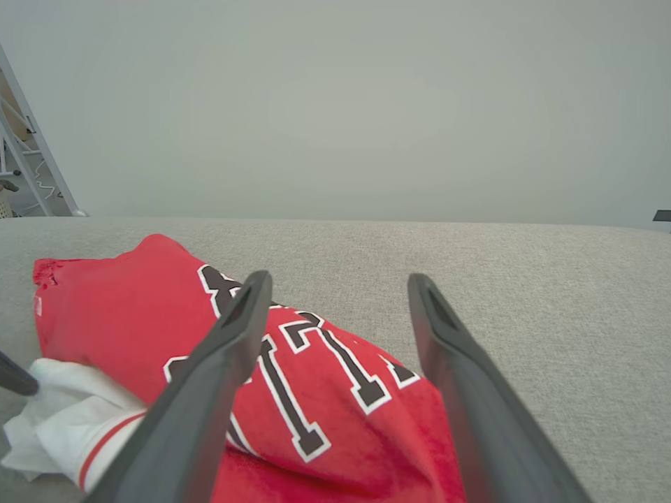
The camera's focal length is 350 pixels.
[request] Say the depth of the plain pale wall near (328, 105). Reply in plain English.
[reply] The estimated depth of the plain pale wall near (328, 105) from the camera is 54.7 cm.
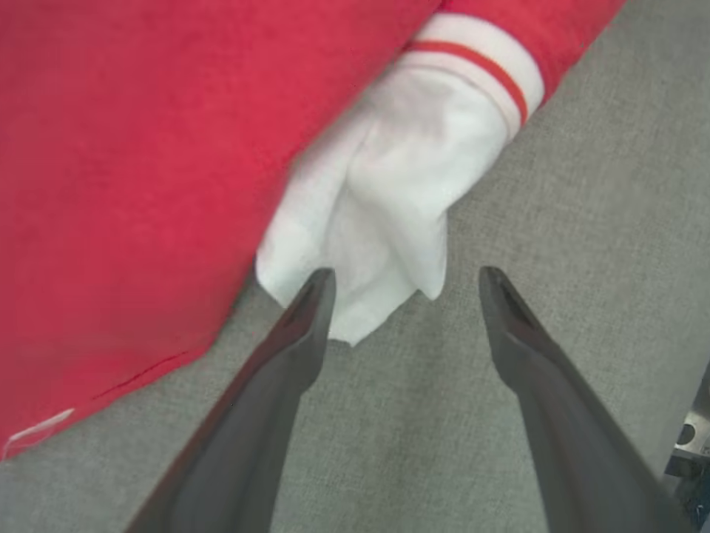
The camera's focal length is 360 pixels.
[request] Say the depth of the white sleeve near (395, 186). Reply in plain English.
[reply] The estimated depth of the white sleeve near (395, 186) from the camera is 10.4 cm.
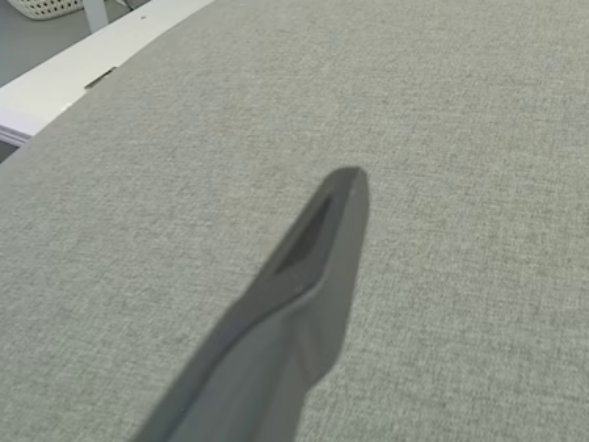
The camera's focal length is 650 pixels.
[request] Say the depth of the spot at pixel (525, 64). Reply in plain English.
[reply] The estimated depth of the spot at pixel (525, 64) from the camera is 28.3 cm.
